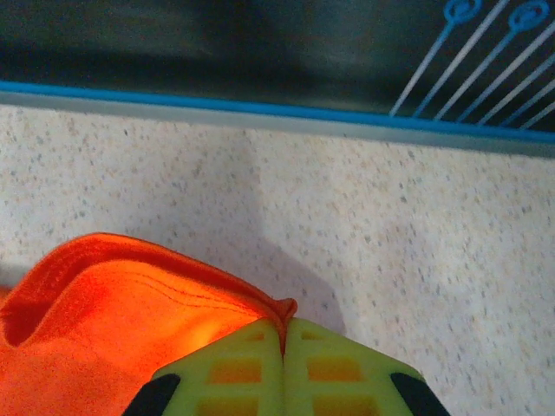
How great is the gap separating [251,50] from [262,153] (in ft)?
0.215

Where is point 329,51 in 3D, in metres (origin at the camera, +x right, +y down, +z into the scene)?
(0.032, -0.099, 0.208)

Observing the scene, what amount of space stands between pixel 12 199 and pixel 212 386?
0.719 ft

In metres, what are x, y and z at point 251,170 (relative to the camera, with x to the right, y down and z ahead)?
(-0.019, -0.028, 0.231)

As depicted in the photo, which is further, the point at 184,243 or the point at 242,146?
the point at 242,146

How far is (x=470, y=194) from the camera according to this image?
9.44 inches

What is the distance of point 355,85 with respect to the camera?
0.236 meters

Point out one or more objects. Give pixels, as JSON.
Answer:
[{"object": "orange cloth", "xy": [113, 321]}]

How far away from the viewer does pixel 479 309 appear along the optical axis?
21.6 cm

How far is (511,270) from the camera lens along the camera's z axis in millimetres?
226

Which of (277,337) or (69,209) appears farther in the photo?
(69,209)

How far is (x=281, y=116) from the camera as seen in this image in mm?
251

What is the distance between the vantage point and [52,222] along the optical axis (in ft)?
0.685

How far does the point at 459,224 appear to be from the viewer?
23.2 centimetres

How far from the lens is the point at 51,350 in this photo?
0.542ft

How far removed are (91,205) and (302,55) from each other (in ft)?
0.538

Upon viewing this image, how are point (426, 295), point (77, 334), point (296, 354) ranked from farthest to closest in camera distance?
point (426, 295)
point (77, 334)
point (296, 354)

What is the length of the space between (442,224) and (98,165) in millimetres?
234
